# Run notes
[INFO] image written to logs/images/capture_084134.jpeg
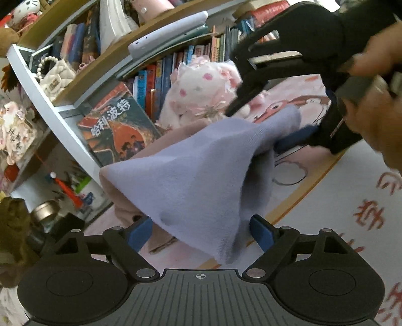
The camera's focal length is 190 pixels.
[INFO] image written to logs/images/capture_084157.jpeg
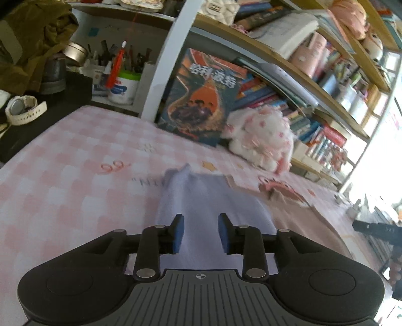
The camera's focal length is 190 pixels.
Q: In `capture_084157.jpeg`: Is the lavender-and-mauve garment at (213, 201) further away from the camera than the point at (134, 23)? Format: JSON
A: {"result": false}
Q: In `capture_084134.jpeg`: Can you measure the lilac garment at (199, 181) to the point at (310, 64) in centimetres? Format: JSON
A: {"result_cm": 13.2}
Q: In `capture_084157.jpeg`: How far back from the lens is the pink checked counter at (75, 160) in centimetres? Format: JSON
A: {"result_cm": 24.4}
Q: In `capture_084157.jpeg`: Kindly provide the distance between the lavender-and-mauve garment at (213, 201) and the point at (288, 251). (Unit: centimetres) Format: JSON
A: {"result_cm": 20.3}
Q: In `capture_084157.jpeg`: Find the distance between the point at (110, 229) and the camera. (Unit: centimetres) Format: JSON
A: {"result_cm": 18.5}
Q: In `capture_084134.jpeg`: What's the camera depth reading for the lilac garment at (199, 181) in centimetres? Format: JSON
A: {"result_cm": 16.4}
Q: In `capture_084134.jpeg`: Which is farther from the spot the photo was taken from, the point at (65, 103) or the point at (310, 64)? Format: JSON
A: {"result": "point at (65, 103)"}
